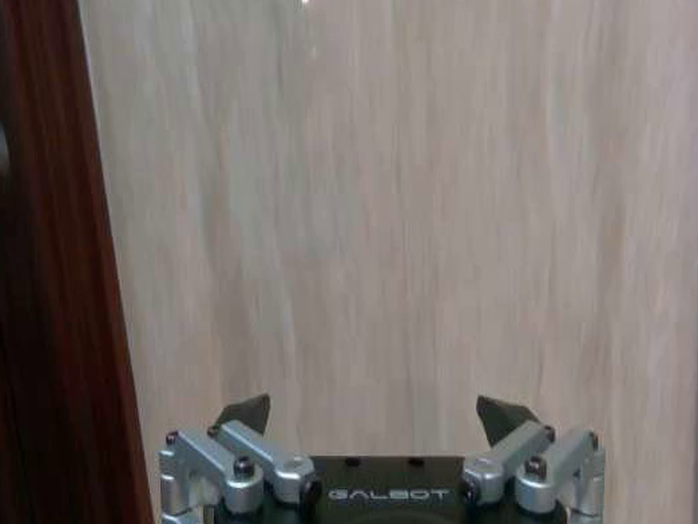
Q1. Estimate the distance that separates point 670,312 and point 383,435. Use inches. No need to be exact. Number only.
A1. 10

Q2. How far into the scene is point 318,110, counting from the camera, in inches? No need to be exact. Number only.
A2. 14

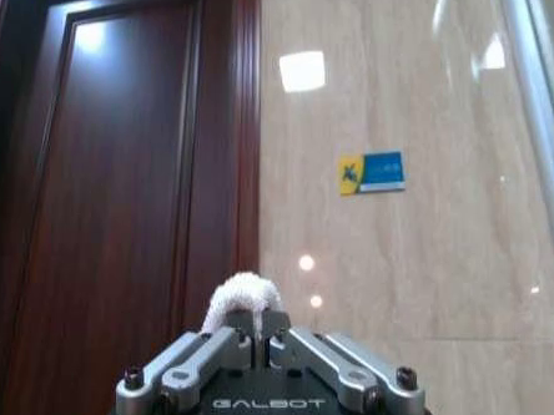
Q3. Estimate the distance that separates point 482,343 and point 527,178. Use inches. No need to be exact. Number only.
A3. 10

Q4. How far into the scene is point 482,343, counting from the camera, in inches? No need to be exact. Number only.
A4. 27

